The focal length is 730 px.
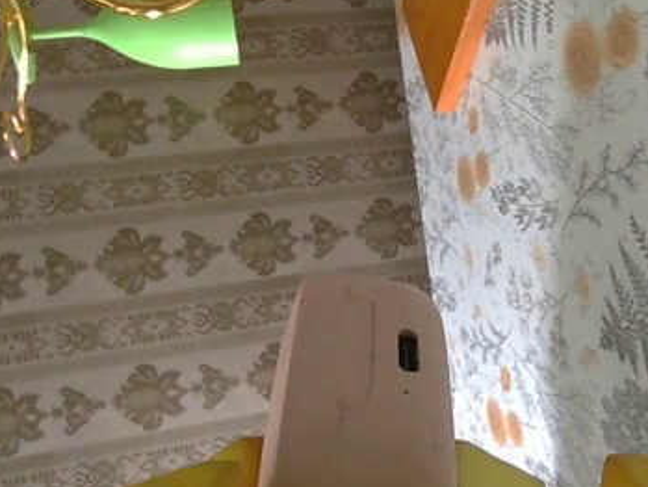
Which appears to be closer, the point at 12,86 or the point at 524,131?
the point at 524,131

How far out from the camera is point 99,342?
774mm

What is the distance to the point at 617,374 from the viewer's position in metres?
0.39

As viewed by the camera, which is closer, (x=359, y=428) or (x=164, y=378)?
(x=359, y=428)

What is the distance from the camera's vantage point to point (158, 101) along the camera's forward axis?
30.70 inches

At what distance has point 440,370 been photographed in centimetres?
10.4

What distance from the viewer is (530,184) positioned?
0.47m

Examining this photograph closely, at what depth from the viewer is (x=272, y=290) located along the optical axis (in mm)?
797

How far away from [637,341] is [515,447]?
8.77 inches

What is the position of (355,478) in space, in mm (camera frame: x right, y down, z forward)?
(4, 29, 92)

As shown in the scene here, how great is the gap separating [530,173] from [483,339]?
0.18m

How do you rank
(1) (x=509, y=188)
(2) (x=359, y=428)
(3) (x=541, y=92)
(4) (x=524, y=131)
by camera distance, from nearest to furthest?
1. (2) (x=359, y=428)
2. (3) (x=541, y=92)
3. (4) (x=524, y=131)
4. (1) (x=509, y=188)

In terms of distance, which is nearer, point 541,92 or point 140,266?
point 541,92

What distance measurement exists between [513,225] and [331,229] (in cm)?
32.5

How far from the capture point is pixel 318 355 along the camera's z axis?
0.10 m

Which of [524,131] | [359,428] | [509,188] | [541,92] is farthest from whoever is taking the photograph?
[509,188]

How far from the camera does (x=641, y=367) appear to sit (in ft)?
1.19

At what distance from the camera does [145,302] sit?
2.559 ft

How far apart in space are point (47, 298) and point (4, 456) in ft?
0.52

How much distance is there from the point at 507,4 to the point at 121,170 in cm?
46.0

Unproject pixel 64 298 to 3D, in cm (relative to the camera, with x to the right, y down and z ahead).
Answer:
(-25.9, 5.4, 76.9)

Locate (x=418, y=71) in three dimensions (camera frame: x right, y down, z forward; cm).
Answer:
(8.9, -16.2, 67.5)

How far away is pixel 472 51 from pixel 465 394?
1.062 ft
